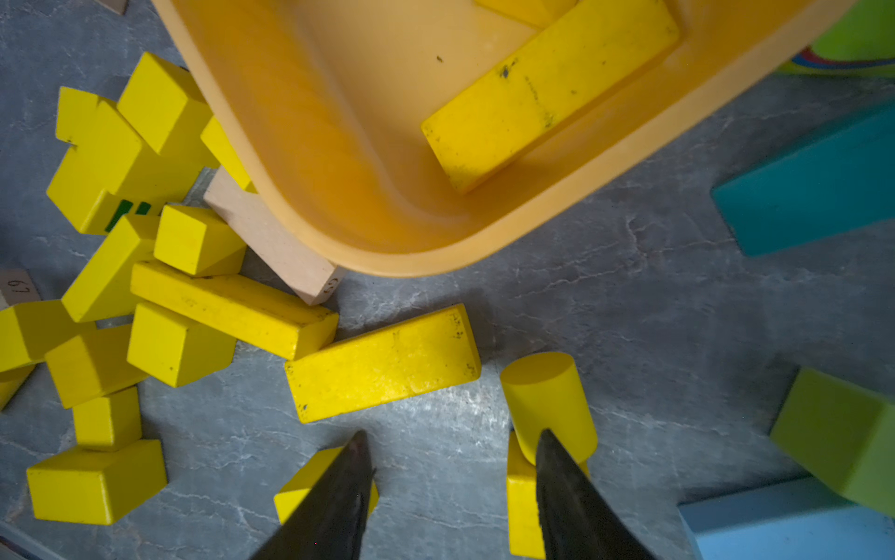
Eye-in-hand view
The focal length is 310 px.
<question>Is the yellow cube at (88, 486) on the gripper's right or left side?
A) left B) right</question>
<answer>A) left</answer>
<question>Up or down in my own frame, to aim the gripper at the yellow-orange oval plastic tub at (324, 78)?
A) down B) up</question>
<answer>B) up</answer>
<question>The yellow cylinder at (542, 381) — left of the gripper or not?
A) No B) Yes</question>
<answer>A) No</answer>
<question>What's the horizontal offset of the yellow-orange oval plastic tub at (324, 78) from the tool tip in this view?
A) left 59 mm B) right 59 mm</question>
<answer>A) left 59 mm</answer>
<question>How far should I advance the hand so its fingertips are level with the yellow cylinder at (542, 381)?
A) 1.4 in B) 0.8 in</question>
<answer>B) 0.8 in</answer>
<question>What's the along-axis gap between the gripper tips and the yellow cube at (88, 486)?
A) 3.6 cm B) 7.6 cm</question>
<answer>A) 3.6 cm</answer>
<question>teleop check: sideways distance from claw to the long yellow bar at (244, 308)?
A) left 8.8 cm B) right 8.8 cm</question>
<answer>A) left 8.8 cm</answer>
